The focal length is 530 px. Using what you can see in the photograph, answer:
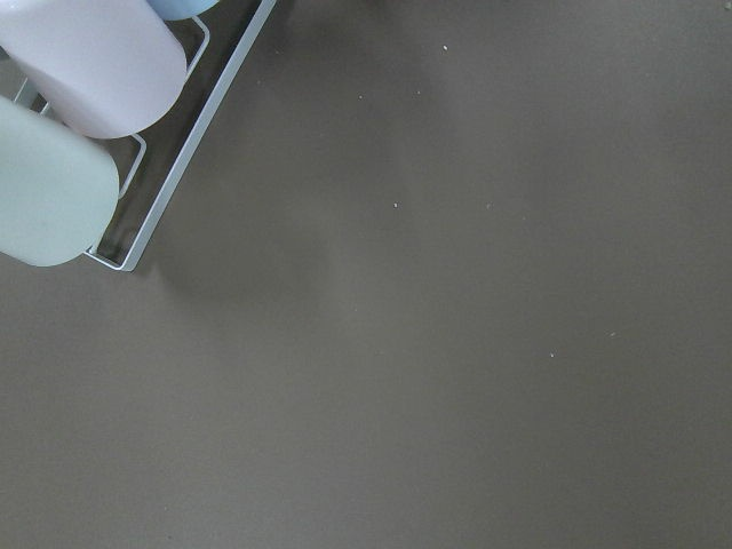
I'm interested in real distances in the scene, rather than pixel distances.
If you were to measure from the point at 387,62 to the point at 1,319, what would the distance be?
321mm

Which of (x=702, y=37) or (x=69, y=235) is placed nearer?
(x=69, y=235)

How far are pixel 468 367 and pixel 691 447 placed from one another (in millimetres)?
140

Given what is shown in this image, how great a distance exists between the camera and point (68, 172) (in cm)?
25.7

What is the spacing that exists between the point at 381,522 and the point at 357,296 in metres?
0.14

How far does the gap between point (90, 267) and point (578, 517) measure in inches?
14.07

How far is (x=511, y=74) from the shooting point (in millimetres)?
346

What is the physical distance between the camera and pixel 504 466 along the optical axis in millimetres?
330

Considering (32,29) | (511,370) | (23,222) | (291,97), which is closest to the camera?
(32,29)

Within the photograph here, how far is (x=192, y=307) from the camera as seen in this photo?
1.176 ft

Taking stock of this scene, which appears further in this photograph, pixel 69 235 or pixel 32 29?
pixel 69 235

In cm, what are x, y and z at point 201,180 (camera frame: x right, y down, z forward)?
(-11.2, -6.7, 36.4)

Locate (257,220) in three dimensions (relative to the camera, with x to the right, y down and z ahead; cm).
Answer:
(-7.3, -3.9, 35.8)

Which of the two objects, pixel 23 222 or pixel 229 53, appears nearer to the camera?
pixel 23 222

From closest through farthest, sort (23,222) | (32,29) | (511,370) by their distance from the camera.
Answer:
(32,29) → (23,222) → (511,370)

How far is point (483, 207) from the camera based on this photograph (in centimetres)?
34.3

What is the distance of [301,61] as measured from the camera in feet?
1.19

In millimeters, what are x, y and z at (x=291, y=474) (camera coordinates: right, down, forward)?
(-49, 127, 344)

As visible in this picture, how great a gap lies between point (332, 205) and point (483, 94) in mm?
122

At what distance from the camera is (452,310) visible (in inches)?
13.39

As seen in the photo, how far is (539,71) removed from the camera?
0.34m

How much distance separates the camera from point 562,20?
0.34 meters

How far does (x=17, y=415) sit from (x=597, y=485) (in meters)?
0.39
